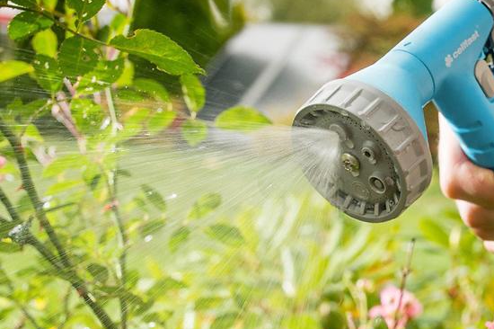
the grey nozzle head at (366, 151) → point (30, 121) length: 172 millimeters.
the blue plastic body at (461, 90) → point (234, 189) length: 144 millimeters.
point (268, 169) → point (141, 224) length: 77 millimeters.
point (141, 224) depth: 576 millimeters.
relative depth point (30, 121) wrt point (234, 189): -83 millimeters.
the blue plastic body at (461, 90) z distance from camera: 563 millimeters.
